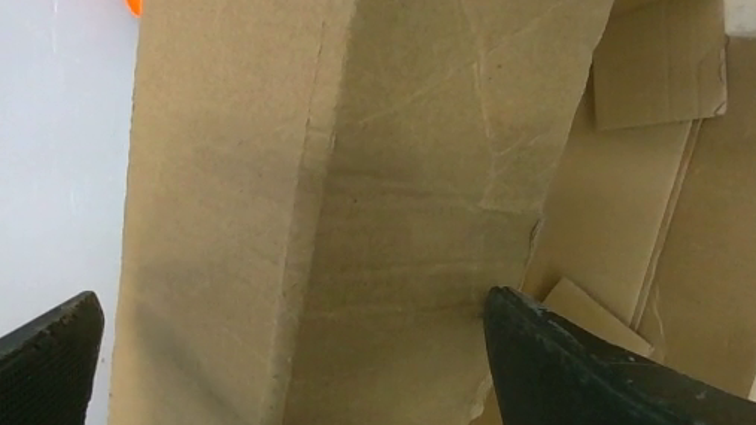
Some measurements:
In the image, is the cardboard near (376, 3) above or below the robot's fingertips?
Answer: above
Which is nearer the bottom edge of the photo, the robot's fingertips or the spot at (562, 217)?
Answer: the robot's fingertips
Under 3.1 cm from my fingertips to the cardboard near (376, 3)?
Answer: no
